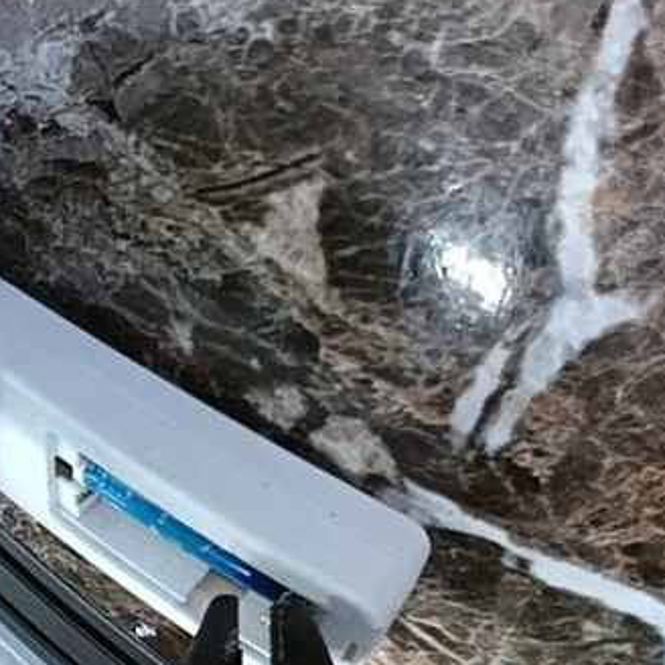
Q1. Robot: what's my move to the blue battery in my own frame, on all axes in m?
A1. Left: 0.025 meters / up: 0.012 meters / forward: 0.018 meters

